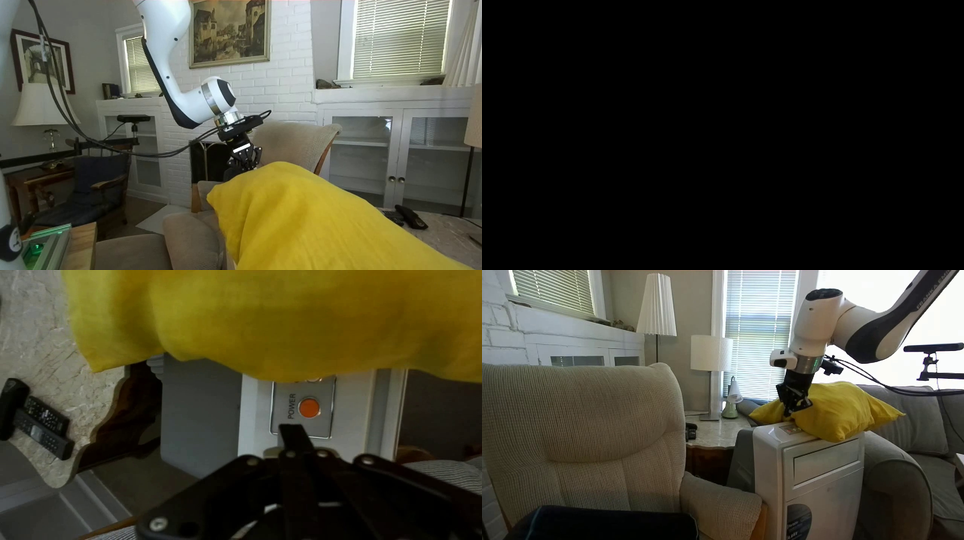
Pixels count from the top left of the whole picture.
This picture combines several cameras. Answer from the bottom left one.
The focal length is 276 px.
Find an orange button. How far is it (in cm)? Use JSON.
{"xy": [308, 407], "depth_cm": 21.5}
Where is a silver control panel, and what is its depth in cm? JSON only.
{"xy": [323, 423], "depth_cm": 21.6}
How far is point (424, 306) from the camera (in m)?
0.105
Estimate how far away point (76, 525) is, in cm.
120.3
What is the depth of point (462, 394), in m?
0.873
